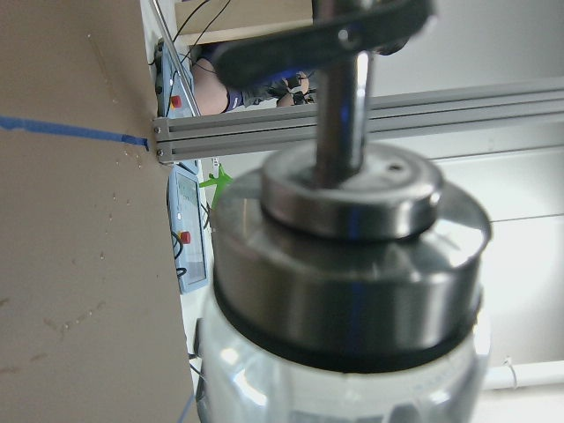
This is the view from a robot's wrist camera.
The estimated depth of the spot at pixel x=198, y=211 from the camera is 110 centimeters.
The spot at pixel x=64, y=80 appears at a camera distance of 38 centimeters.
The camera is separated from the spot at pixel x=205, y=268 by 110 centimeters.
Measured from the camera, the spot at pixel x=404, y=291 is 18 centimeters away.
The spot at pixel x=366, y=55 has a depth from the camera of 17 centimeters.
A straight line from the spot at pixel x=64, y=80 to the spot at pixel x=404, y=291 would be 37 centimeters long.
